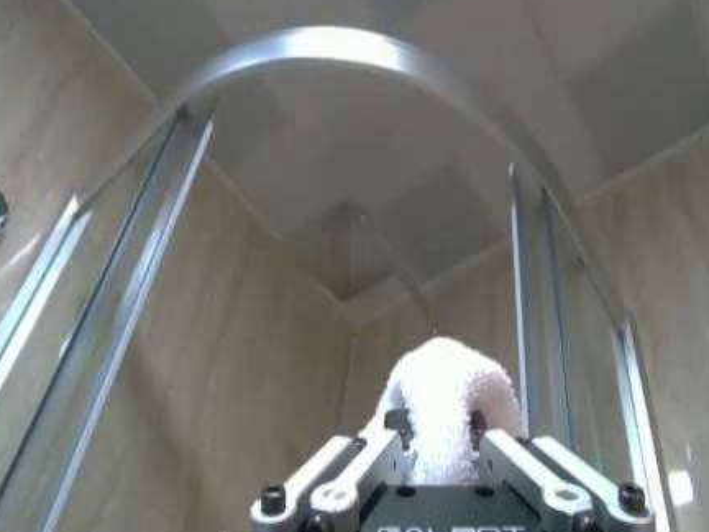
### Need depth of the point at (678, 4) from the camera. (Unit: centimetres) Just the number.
94.5

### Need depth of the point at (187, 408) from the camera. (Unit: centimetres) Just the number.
114.8

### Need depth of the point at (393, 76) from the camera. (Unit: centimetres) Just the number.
76.8

